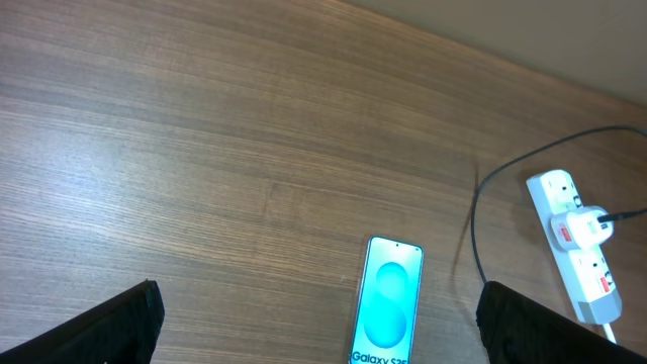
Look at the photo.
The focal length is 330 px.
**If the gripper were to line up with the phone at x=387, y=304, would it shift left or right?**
right

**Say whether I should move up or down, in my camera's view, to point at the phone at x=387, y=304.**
down

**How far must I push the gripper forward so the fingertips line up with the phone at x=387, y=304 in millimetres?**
207 mm

